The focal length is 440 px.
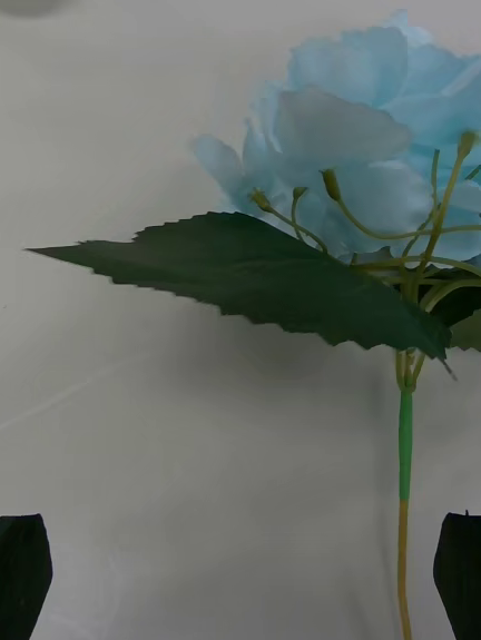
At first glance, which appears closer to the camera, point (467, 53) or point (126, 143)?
point (126, 143)

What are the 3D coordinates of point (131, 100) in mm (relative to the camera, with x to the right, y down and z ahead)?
(-45, -90, 177)

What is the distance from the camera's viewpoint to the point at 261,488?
18.1cm

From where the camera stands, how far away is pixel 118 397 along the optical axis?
17.2 centimetres

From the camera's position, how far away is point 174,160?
0.587 ft

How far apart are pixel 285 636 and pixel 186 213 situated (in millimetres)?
179

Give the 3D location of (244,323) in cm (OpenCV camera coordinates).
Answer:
(0.2, 0.1, 18.2)

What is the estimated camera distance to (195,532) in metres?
0.176

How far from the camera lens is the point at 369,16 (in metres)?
0.196

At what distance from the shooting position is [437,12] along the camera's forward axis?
0.664 ft

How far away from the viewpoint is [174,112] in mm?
180

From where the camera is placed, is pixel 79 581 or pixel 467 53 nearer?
pixel 79 581

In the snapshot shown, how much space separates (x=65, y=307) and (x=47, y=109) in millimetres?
79

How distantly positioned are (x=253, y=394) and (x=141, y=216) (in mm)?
86

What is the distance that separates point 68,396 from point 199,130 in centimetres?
12.0

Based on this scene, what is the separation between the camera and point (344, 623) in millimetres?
185

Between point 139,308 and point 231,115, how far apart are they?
91 millimetres

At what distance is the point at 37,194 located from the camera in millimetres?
169

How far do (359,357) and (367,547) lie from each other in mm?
82

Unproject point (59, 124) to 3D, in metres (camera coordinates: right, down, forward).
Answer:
(-0.072, -0.078, 0.172)

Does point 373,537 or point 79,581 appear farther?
point 373,537
